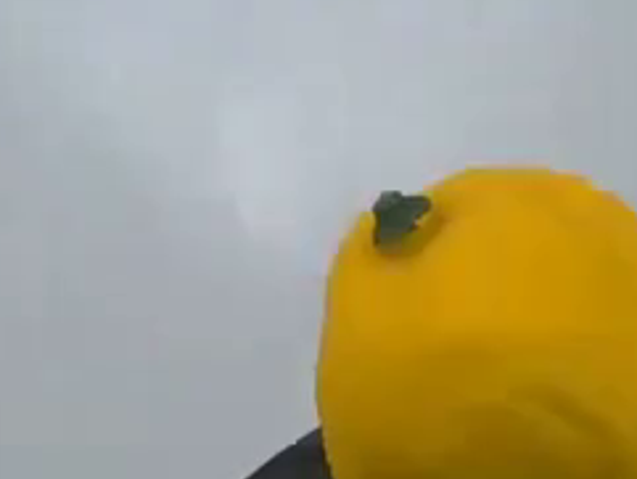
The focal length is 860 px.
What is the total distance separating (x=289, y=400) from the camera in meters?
0.253

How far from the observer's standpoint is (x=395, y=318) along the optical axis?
7.2 cm

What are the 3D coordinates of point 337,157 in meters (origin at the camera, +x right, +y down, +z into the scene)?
(0.006, -0.024, 0.256)

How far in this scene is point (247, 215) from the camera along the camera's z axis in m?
0.256

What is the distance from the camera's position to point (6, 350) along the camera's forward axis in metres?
0.256

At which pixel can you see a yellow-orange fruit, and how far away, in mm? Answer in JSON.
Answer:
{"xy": [543, 432], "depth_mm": 67}

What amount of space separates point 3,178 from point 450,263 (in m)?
0.211

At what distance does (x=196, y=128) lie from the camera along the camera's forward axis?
0.258 metres

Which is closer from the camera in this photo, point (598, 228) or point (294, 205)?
point (598, 228)

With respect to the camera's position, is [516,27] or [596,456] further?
[516,27]

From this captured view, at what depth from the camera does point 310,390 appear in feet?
0.830

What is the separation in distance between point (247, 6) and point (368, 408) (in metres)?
0.205

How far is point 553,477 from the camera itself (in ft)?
0.222

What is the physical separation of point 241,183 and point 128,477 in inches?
3.54

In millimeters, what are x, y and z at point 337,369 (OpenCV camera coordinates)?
(2, 11, 76)

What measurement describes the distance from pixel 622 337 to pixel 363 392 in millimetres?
22

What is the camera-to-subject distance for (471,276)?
71mm
